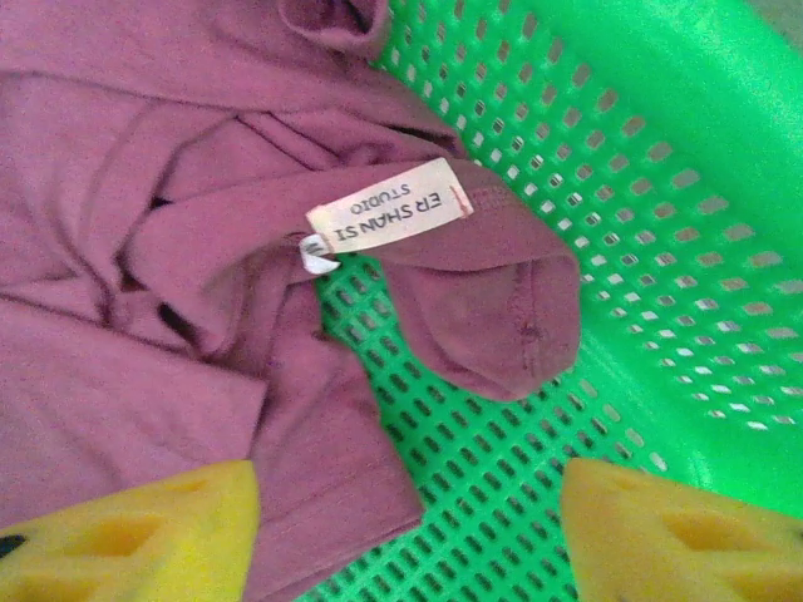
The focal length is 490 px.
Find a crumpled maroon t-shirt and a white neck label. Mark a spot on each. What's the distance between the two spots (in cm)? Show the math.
Crumpled maroon t-shirt: pixel (151, 238), depth ~ 13.4 cm
White neck label: pixel (389, 217), depth ~ 12.9 cm
Offset across the image ~ 6.6 cm
Depth offset = 13.4 - 12.9 = 0.5 cm
Distance = sqrt(offset across the image**2 + depth offset**2) = sqrt(6.6**2 + 0.5**2) = 6.6 cm
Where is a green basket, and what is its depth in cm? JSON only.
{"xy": [653, 238], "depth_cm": 11.5}
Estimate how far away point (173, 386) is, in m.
0.151
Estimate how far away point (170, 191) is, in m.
0.132
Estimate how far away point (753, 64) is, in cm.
7.7
